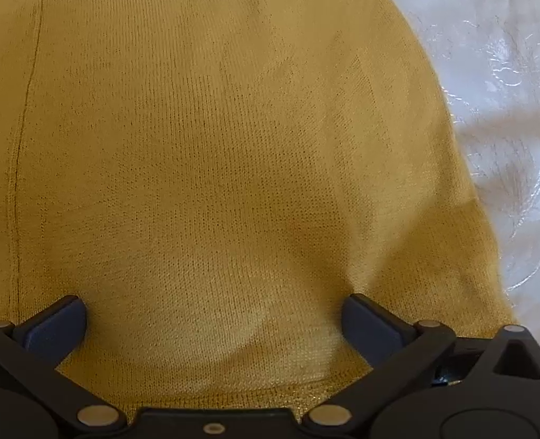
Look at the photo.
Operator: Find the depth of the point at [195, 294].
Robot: 12.7 centimeters
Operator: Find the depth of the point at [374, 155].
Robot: 15.2 centimeters
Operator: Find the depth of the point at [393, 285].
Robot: 13.6 centimeters
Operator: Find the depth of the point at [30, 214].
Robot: 13.2 centimeters
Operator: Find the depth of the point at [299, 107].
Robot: 15.3 centimeters
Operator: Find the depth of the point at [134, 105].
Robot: 14.9 centimeters
